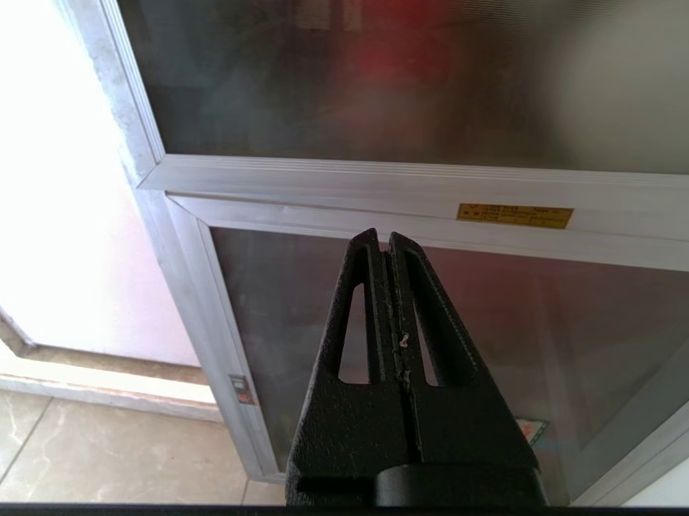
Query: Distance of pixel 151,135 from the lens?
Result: 385 millimetres
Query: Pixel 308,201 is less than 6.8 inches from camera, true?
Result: no
